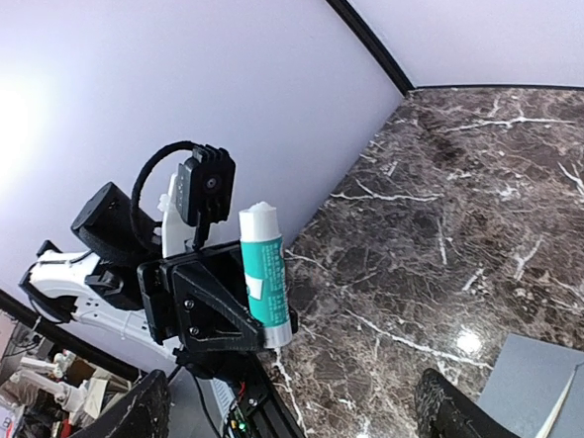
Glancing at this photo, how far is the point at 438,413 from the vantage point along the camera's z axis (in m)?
0.07

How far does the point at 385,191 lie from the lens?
63.5 centimetres

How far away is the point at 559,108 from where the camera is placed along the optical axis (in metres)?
0.42

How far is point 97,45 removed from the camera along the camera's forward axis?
52.5 centimetres

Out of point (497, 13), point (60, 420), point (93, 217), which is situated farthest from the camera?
point (60, 420)

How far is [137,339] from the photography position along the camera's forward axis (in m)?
0.49

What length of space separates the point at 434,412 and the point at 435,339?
35.5cm

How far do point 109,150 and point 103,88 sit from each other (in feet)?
0.41

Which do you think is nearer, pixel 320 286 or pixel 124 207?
pixel 124 207

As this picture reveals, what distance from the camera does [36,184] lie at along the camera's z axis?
0.54 meters

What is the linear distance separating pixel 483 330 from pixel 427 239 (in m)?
0.18

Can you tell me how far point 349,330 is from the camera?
19.52 inches

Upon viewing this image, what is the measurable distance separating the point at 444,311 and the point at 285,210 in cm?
45.3

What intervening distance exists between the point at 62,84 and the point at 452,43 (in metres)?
0.79

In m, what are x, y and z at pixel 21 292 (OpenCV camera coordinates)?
(-0.592, 0.161, 0.568)

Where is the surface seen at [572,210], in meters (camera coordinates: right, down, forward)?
(0.360, -0.011, 0.333)

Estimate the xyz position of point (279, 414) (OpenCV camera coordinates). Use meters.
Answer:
(-0.020, 0.311, 0.479)

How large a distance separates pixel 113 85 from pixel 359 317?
0.61 m

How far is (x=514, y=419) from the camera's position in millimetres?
252

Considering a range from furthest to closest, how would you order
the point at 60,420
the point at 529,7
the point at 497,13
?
the point at 60,420
the point at 497,13
the point at 529,7

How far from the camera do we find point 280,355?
56.6 cm

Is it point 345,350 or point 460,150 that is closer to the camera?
point 345,350

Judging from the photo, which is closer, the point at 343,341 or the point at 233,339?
the point at 233,339
